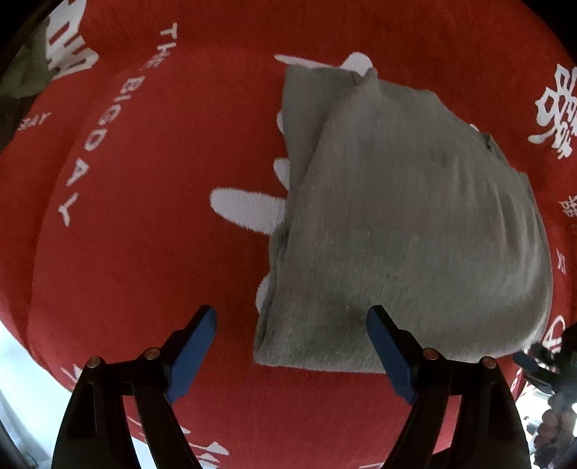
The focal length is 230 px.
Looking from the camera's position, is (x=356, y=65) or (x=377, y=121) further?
(x=356, y=65)

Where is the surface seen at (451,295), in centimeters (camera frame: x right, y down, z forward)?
(12.9, 4.6, 13.8)

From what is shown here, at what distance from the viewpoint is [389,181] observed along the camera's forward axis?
0.494ft

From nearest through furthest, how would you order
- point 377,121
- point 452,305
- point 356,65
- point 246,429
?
point 246,429, point 452,305, point 377,121, point 356,65

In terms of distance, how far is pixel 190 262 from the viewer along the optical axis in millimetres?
134

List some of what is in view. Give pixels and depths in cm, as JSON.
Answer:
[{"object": "folded grey knit garment", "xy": [406, 224], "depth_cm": 14.4}]

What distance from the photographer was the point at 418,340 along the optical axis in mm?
127

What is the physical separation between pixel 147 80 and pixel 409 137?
0.925 ft

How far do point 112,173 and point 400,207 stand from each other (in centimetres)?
23.3

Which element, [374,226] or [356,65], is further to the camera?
[356,65]

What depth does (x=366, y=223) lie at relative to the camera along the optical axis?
138 millimetres

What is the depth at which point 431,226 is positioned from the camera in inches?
5.85

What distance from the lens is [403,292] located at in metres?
0.133

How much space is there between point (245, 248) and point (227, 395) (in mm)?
103

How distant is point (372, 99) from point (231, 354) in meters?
0.235

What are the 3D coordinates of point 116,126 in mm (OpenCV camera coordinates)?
(-171, -111, 155)

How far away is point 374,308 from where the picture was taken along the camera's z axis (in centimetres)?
10.7

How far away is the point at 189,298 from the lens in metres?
0.129
